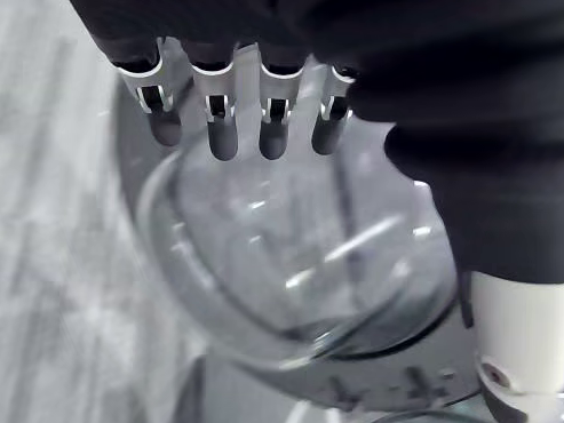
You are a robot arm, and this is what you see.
Query: Which one's nearer, point x=454, y=256 or point x=446, y=119? Reply in plain English.
Result: In the depth comparison of point x=454, y=256 and point x=446, y=119, the closer one is point x=446, y=119.
Query: Tell me the distance from the camera to point x=455, y=4. Reply in plain English.
Result: Seen from the camera, point x=455, y=4 lies at a depth of 4.7 cm.
Query: Looking at this photo, what's the depth of point x=501, y=338? Reply in plain English.
Result: The estimated depth of point x=501, y=338 from the camera is 8.1 cm.
Query: Distance of point x=213, y=72 from the lens? Reply in plain English.
Result: The camera is separated from point x=213, y=72 by 13.5 cm.
Query: Distance from point x=446, y=119 to point x=501, y=338? Reply in plain English.
Result: The straight-line distance between point x=501, y=338 and point x=446, y=119 is 5.5 cm.
Query: Between point x=275, y=153 and point x=8, y=421, which is at greater depth? Reply in plain English.
Result: Of point x=275, y=153 and point x=8, y=421, the more distant from the viewpoint is point x=8, y=421.
